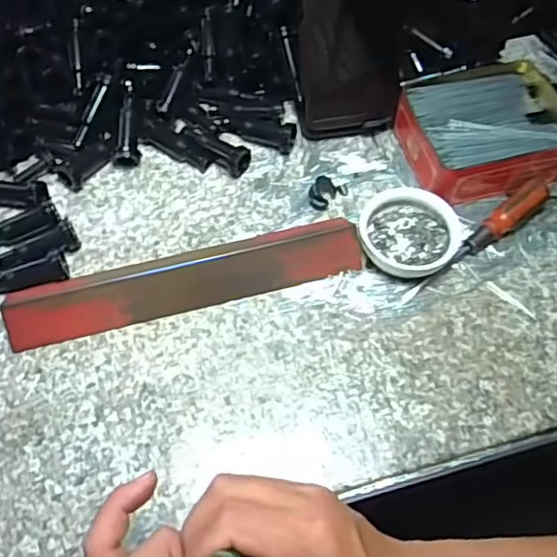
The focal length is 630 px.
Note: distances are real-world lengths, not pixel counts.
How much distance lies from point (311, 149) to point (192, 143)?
0.104m

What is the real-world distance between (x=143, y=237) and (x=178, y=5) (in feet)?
0.708

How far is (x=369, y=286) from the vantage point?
1.583 feet

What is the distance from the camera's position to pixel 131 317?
0.467 meters

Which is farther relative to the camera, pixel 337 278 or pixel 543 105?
pixel 543 105

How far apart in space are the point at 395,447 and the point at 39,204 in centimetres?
32.2

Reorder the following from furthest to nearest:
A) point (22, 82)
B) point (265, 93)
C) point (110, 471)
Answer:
point (265, 93)
point (22, 82)
point (110, 471)

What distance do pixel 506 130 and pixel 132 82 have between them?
32.3 cm

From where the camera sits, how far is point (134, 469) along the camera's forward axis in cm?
41.4

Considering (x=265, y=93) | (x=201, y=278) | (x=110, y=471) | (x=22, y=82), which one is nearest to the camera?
(x=110, y=471)

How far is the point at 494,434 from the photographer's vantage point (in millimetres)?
433

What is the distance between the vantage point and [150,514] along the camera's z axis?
0.400m

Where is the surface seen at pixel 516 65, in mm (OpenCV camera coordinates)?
(207, -187, 551)

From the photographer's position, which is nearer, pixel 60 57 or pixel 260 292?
pixel 260 292

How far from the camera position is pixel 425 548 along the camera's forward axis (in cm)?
32.6

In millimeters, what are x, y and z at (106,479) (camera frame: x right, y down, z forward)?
(-111, 128, 410)

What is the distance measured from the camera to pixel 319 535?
29.0 cm

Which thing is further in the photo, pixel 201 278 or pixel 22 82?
pixel 22 82

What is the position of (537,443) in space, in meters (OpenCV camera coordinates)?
(0.172, 0.110, 0.440)

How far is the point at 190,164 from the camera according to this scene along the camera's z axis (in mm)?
535

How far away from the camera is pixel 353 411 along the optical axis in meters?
0.436

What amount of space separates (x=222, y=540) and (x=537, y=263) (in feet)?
1.087

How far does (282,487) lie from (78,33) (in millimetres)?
416
